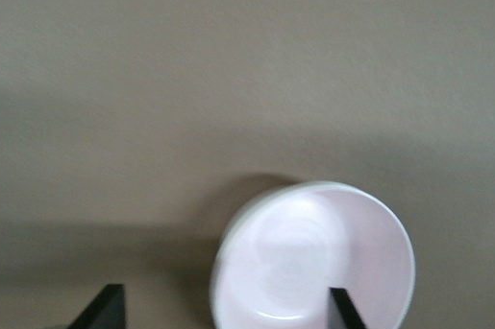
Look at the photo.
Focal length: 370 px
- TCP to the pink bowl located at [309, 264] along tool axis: 7 centimetres
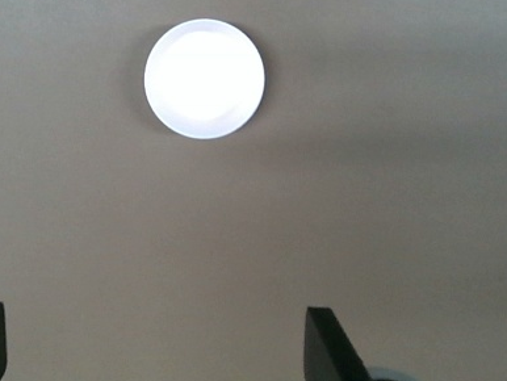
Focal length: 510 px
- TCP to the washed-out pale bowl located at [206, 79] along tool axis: 39 centimetres
